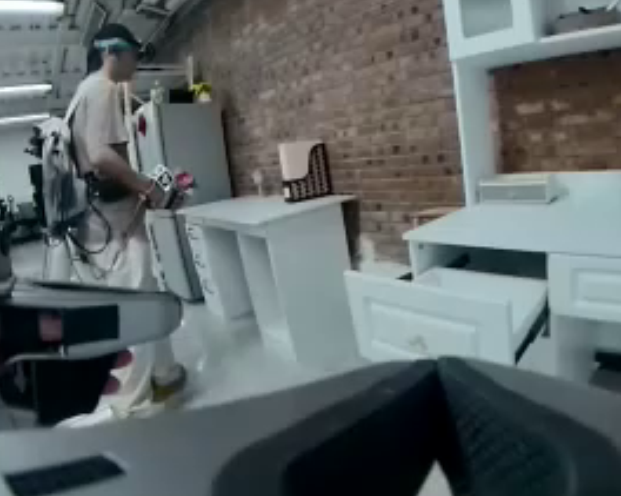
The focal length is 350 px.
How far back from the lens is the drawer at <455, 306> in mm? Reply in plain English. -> About 585 mm from the camera.
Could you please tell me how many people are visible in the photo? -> There is one person visible.
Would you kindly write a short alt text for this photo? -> A person wearing a cap and backpack stands near white desks in a room with a brick wall.
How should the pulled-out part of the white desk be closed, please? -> Push its front gently and evenly inward.
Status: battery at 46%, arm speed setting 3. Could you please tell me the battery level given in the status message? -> 46%
